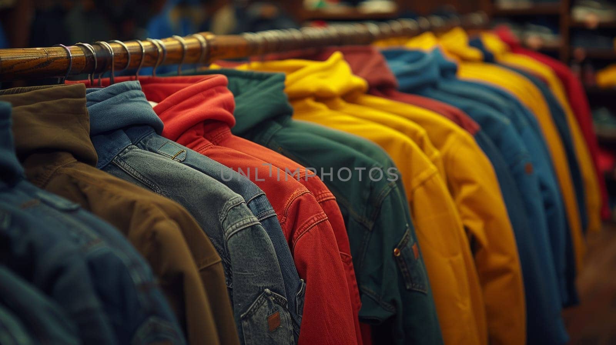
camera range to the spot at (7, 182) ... 126.8 cm
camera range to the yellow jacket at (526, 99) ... 248.2 cm
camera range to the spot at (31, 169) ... 133.8 cm
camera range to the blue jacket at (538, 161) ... 216.2 cm
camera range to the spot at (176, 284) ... 129.2 cm
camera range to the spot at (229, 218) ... 139.8 cm
